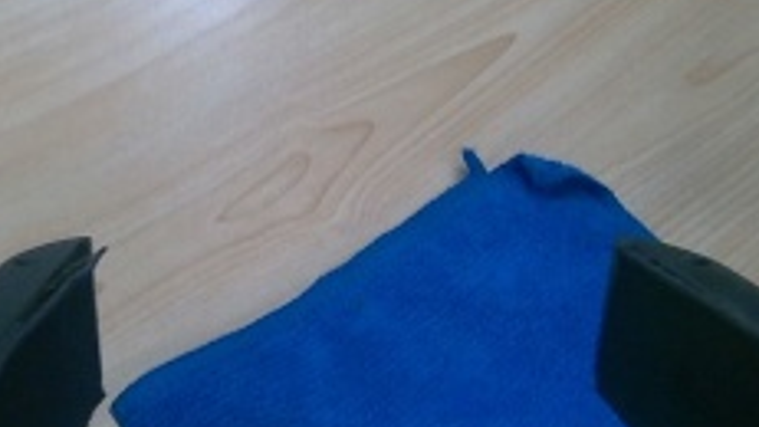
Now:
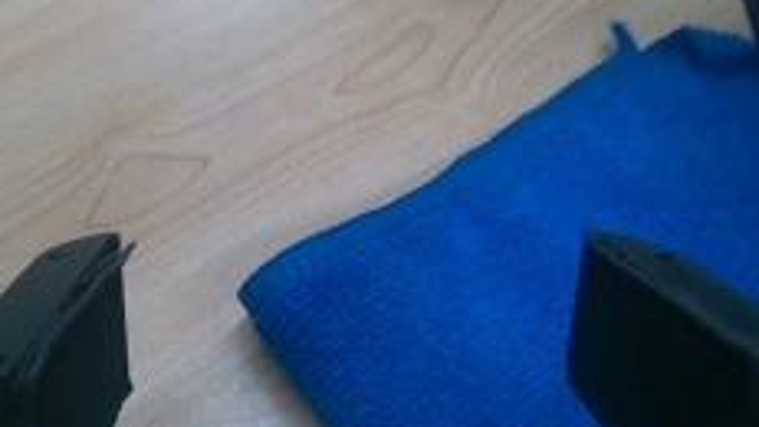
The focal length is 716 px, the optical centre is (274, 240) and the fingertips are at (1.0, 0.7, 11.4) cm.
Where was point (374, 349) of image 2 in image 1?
out of view
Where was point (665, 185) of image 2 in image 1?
[497, 297]
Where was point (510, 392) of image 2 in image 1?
out of view
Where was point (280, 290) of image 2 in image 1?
[142, 408]
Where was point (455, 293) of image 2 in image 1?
[300, 404]
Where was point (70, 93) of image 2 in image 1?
out of view
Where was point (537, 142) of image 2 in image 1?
[388, 261]
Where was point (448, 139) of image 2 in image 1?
[314, 260]
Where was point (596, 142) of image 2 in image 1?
[439, 260]
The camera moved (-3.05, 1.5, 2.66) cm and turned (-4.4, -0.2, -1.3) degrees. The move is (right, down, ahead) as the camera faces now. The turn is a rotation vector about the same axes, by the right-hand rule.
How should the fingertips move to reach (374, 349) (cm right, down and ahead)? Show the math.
In image 1: out of view, so can't triangulate
Depth ≈ 13.2 cm
Right of the camera = (x - centre x) × depth / focal length = (374 - 274) × 13.2 / 716 = 1.8 cm
Down from the camera = (y - centre y) × depth / focal length = (349 - 240) × 13.2 / 716 = 2.0 cm
Offset = (right, down, depth) - fingertips = (1.8, 2.0, 13.2) - (1.0, 0.7, 11.4) = (0.8, 1.3, 1.8) cm
Would the fingertips close on that exact spot? maybe
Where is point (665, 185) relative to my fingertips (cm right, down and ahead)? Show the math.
In image 1: (497, 297)
Lens distortion: small
Without the rotation = (497, 297) rotated by (4.4, 0.2, 1.3) degrees = (498, 247)
Disparity in x = 498 - 665 = -167 px
Pixels from centre = 498 - 274 = 224 px
Depth = (focal length × move right - pixels from centre × move ahead) / disparity = (716 × (-3.05) - 224 × 2.66) / (-167) = (-2183.8 - 595.84) / (-167) = -2779.64 / (-167) = 16.6 cm
Right of the camera = (x - centre x) × depth / focal length = (665 - 274) × 16.6 / 716 = 9.1 cm
Down from the camera = (y - centre y) × depth / focal length = (185 - 240) × 16.6 / 716 = -1.3 cm
Offset = (right, down, depth) - fingertips = (9.1, -1.3, 16.6) - (1.0, 0.7, 11.4) = (8.1, -2.0, 5.2) cm
Would the fingertips close on that exact spot? no
